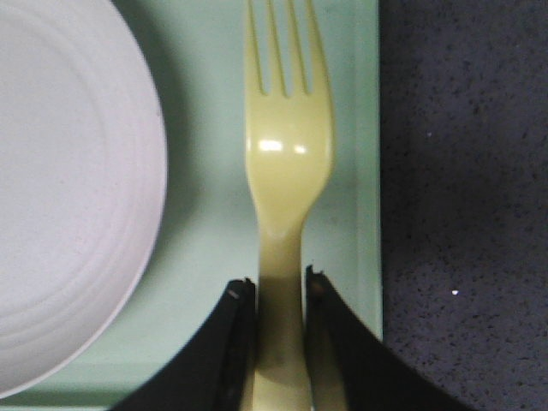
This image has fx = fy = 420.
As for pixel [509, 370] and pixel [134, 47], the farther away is pixel [509, 370].
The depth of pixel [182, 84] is 8 in.
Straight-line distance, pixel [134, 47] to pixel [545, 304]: 9 in.
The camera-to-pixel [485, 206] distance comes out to 8 in.
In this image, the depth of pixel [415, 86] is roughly 8 in.
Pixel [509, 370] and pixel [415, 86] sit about 6 in from each other.
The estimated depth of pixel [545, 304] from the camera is 8 in.
